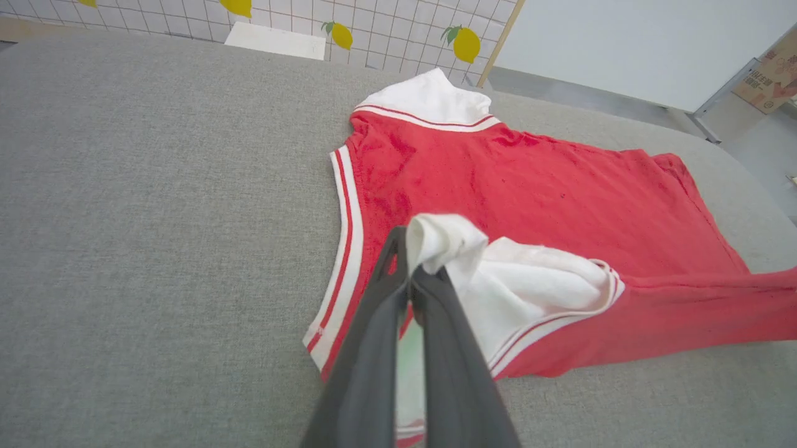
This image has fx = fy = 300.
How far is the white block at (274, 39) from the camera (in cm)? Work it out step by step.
Physical size ≈ 22.4 cm
Edges: (229, 32), (325, 48)
Apparent size = √((325 - 229)² + (48 - 32)²) = 97 px
Depth = focal length × physical size / apparent size = 300 × 22.4 / 97 = 69.3 cm
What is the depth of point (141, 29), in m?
0.721
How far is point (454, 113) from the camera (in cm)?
33.2
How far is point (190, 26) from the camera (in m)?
0.732
